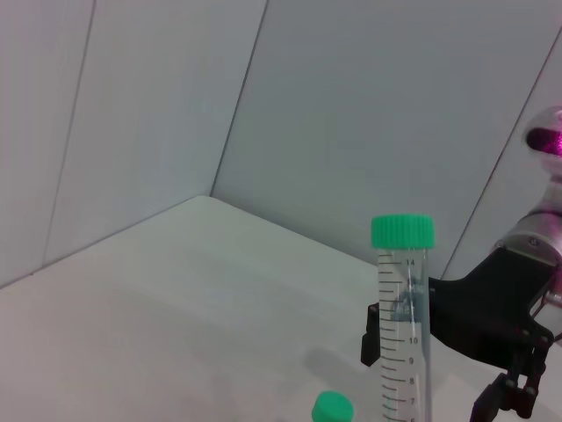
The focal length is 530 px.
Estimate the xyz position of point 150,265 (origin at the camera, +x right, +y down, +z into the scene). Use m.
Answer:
(-0.134, 0.057, 0.578)

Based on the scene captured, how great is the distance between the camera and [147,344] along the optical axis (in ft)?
1.50

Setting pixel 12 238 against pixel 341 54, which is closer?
pixel 12 238

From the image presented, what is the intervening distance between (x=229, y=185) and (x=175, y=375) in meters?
0.44

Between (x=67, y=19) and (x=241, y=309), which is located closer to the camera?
(x=67, y=19)

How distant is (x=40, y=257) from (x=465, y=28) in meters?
0.58

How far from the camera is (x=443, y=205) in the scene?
0.77 meters

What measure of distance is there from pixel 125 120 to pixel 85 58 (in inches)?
3.84

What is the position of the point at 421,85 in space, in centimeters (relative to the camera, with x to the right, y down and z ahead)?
(20.1, -17.5, 73.7)

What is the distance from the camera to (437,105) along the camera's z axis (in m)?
0.74

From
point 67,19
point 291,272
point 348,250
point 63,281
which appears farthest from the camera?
point 348,250

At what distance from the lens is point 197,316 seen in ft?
1.70

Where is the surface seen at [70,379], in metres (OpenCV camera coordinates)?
(-0.147, 0.120, 0.389)

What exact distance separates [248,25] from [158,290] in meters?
0.39

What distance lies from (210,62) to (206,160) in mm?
159

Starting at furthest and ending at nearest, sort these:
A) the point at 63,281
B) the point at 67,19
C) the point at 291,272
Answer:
the point at 291,272 → the point at 63,281 → the point at 67,19

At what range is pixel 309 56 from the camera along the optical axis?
76.2 centimetres

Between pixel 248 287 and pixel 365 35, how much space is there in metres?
0.39

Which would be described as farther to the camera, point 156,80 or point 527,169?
point 527,169

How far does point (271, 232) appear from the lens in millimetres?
787

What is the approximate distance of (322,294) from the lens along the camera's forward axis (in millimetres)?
655

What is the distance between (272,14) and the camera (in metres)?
0.76

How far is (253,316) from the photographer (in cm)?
55.4
